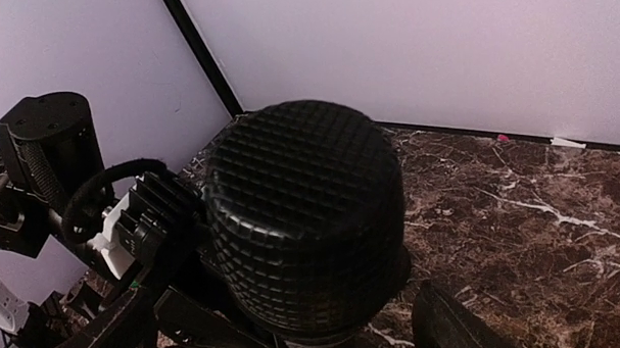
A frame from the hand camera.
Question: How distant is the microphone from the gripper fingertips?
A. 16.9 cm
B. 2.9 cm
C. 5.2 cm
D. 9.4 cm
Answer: C.

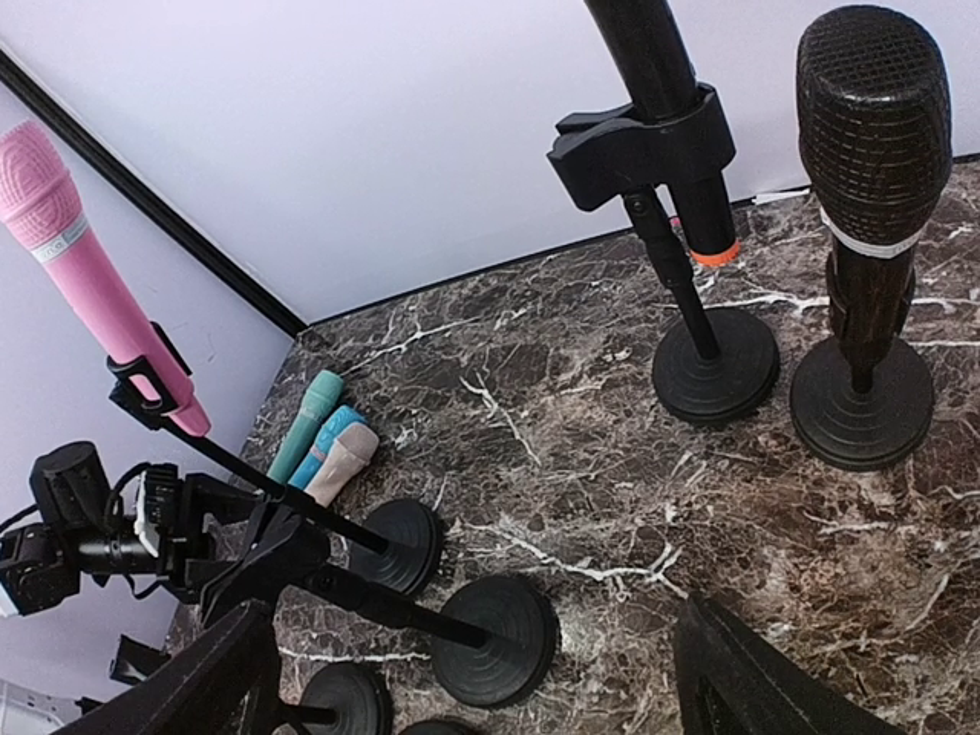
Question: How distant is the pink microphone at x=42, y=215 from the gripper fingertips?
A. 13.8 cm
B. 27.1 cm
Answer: B.

